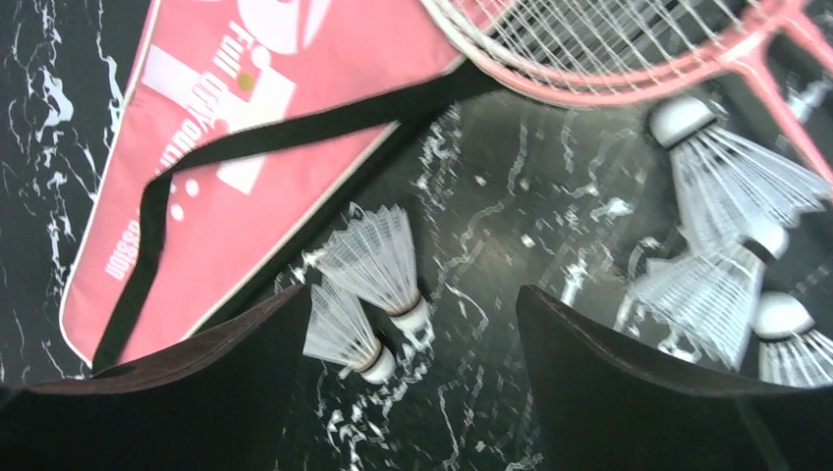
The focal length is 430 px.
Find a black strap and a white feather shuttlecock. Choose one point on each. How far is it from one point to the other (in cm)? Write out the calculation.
Black strap: at (412, 103), depth ≈ 24.8 cm
White feather shuttlecock: at (365, 260), depth ≈ 25.4 cm
Offset across the image ≈ 9.6 cm
Depth offset = 25.4 − 24.8 = 0.6 cm
Straight-line distance = √(offset across the image² + depth offset²) = √(9.6² + 0.6²) = 9.6 cm
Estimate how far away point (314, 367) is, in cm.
33.5
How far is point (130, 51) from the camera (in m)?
0.293
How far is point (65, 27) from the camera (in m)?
0.299
